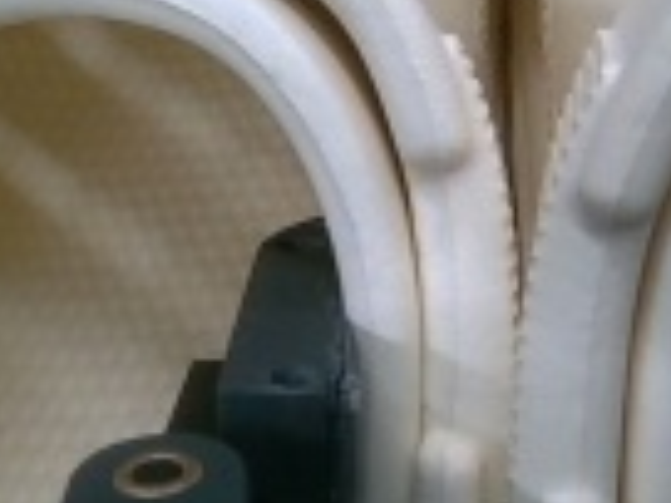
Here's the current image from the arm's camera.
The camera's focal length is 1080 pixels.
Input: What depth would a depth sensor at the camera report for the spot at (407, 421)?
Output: 8.8 centimeters
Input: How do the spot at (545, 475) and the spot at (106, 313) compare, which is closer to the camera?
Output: the spot at (545, 475)
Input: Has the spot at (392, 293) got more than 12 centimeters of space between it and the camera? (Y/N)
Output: N
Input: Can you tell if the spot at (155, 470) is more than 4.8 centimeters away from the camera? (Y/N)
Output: Y
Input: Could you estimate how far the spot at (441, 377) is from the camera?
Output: 8.7 centimeters
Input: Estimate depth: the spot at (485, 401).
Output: 8.7 centimeters
